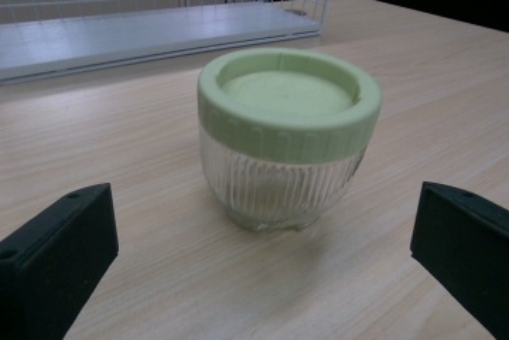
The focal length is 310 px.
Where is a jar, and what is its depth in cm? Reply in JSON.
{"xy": [290, 101], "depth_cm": 13.9}
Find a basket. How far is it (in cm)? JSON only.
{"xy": [37, 38], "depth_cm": 34.2}
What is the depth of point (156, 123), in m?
0.23
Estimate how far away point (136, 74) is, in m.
0.31
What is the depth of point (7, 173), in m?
0.18
